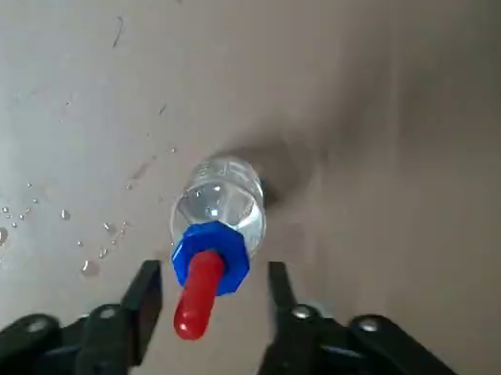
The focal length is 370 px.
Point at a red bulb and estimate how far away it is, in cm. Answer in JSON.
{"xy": [207, 266], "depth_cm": 15.8}
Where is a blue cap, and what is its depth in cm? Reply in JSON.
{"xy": [214, 237], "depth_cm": 16.8}
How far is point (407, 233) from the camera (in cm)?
27.9
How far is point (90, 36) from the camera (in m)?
0.249
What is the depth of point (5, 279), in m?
0.290
